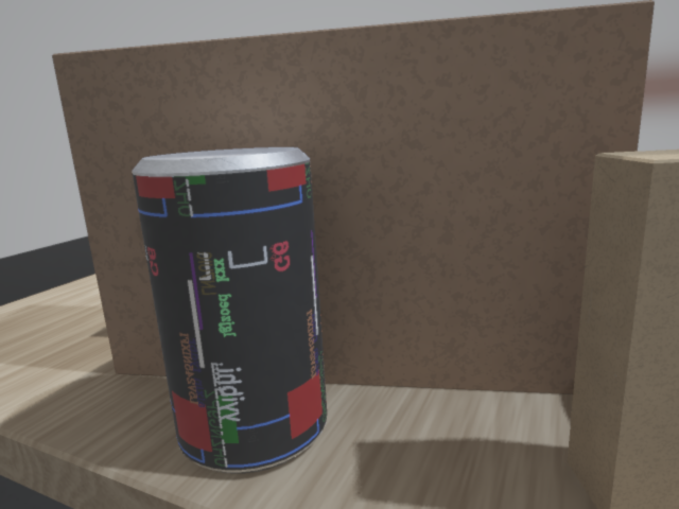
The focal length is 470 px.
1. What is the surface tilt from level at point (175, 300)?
approximately 90 degrees
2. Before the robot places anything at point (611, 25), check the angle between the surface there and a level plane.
approximately 90 degrees
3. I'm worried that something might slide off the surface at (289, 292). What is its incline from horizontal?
approximately 90 degrees
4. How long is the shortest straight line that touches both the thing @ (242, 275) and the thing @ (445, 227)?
approximately 0.2 inches
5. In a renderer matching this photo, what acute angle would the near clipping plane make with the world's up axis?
approximately 16 degrees
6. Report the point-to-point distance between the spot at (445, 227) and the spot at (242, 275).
approximately 3.9 inches
